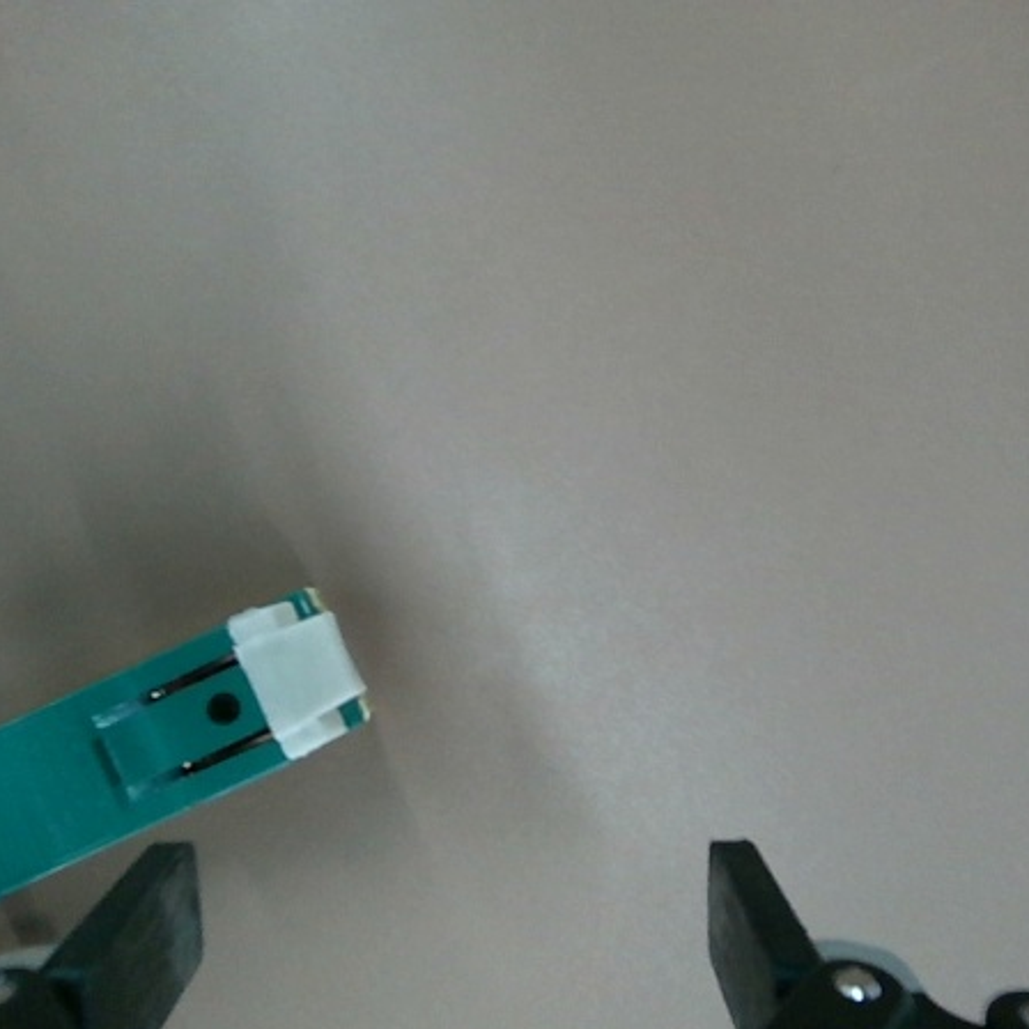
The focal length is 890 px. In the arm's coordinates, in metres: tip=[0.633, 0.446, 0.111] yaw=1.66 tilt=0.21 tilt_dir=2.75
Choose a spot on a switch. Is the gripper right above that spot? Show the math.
Switch: pixel (138, 754)
Where the gripper would land: (437, 769)
Offset right in the picture ~ -0.082 m
Offset up in the picture ~ 0.011 m
Picture right, in the arm's axes = (cos(yaw), sin(yaw)) = (cos(1.66), sin(1.66)) = (-0.089, 0.996)
Picture up, in the arm's axes = (-sin(yaw), cos(yaw)) = (-0.996, -0.089)
Move = offset right * picture right + offset up * picture up = -0.082 * (-0.089, 0.996) + 0.011 * (-0.996, -0.089) = (-0.004, -0.083) m
Target = tip + move = (0.633, 0.446) + (-0.004, -0.083) = (0.629, 0.363) m
Length of the move = sqrt((-0.004)**2 + (-0.083)**2) = 0.083 m
Lined up (within 0.02 m)? 0.083 >= 0.02, so no
